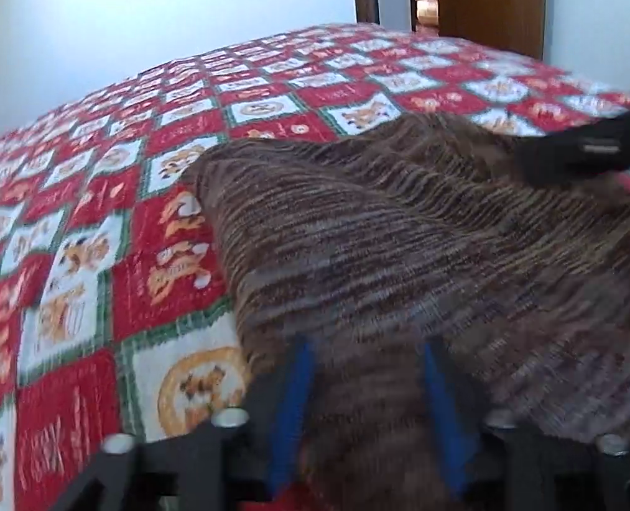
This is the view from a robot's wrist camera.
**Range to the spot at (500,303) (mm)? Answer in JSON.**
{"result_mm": 144}

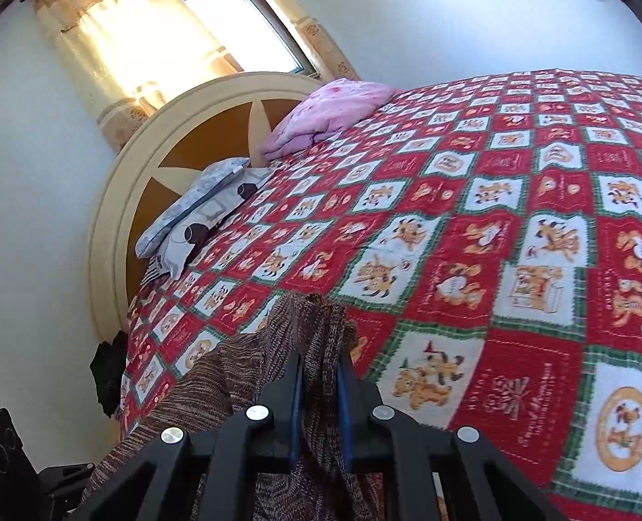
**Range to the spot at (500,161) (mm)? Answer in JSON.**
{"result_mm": 336}

